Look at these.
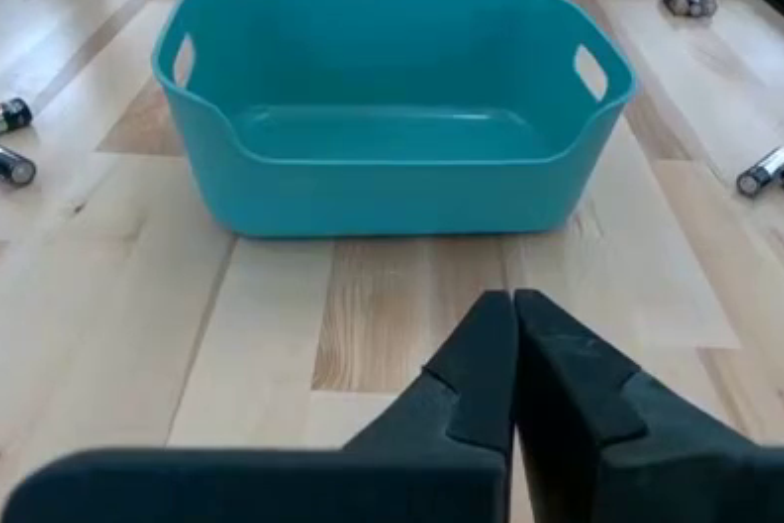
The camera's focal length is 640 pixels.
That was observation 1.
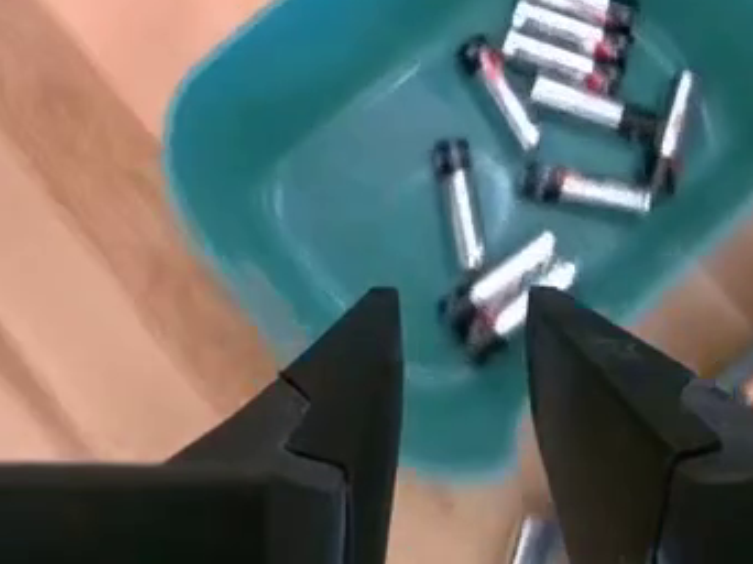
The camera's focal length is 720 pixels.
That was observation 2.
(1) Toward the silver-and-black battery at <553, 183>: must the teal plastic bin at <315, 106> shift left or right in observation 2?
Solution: right
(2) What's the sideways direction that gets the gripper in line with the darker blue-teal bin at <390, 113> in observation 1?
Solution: left
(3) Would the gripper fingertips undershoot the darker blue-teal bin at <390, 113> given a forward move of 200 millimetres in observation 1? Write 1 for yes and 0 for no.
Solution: 1
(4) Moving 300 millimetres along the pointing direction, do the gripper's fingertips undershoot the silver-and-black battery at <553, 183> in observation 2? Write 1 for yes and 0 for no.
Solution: 0
